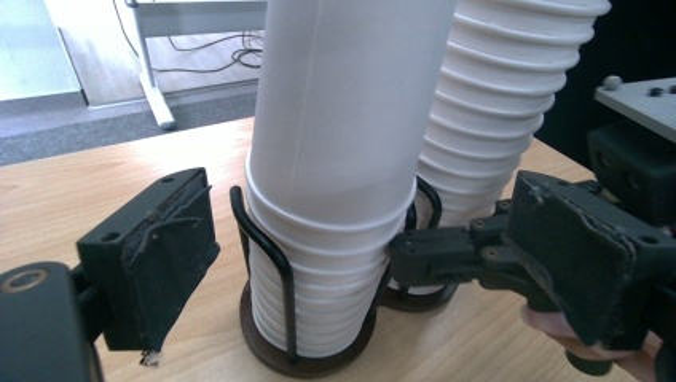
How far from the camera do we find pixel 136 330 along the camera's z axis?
0.070m

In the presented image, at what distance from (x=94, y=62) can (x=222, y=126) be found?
1.873m

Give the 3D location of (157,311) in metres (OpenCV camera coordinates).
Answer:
(-0.039, 0.026, 0.074)

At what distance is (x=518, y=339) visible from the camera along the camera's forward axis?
28.8cm

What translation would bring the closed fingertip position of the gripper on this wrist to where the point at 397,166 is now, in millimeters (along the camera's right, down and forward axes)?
(15, -12, 32)

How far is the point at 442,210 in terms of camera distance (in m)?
0.227

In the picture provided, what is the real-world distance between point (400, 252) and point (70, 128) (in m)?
1.698

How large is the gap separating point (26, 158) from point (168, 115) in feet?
1.685

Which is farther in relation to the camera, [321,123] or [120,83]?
[120,83]

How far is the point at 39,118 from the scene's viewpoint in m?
1.391

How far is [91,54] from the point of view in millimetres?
1870

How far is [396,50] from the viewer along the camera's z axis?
0.111 m

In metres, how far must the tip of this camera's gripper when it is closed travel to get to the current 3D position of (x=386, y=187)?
0.037

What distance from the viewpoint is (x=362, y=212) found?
0.490ft

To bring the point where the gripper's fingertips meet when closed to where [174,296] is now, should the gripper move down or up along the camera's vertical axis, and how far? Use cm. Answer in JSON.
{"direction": "down", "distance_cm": 2.3}

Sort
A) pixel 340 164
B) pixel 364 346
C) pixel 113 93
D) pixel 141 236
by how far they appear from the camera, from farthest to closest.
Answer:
1. pixel 113 93
2. pixel 364 346
3. pixel 340 164
4. pixel 141 236

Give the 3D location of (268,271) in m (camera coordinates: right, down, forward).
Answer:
(-0.038, 0.044, 0.189)

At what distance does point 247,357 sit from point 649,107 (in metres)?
0.269

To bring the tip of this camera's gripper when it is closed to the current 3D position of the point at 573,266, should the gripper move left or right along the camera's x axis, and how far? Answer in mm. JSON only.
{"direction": "right", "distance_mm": 40}

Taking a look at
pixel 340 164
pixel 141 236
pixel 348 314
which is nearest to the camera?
pixel 141 236

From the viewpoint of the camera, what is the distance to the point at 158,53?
2004 mm

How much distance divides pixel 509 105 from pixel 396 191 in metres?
0.081

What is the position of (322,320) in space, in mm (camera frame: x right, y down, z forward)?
(-9, 77, 205)

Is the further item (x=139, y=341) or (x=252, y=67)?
(x=252, y=67)

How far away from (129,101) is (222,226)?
1.600 metres

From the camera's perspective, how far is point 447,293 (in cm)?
29.7
